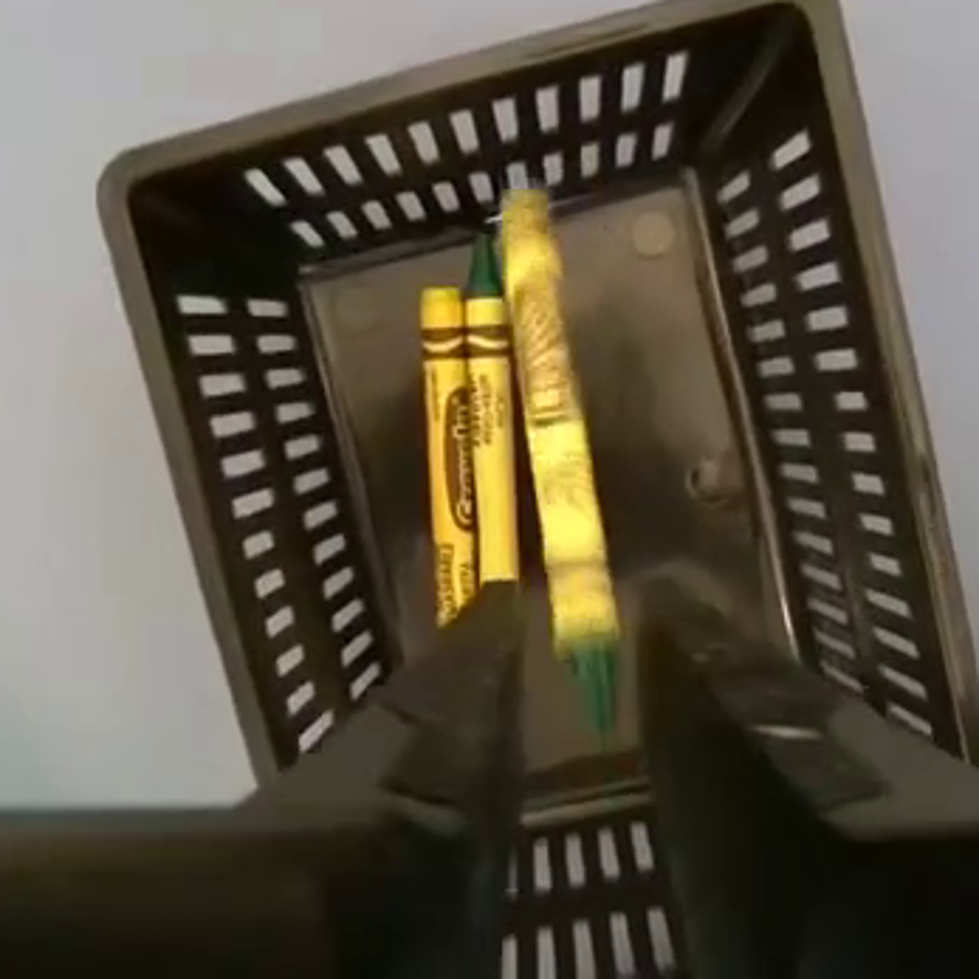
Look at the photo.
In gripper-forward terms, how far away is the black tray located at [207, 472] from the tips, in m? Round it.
Around 0.04 metres to go.
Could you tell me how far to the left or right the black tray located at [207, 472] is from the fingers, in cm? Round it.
Estimate: 6 centimetres to the left.
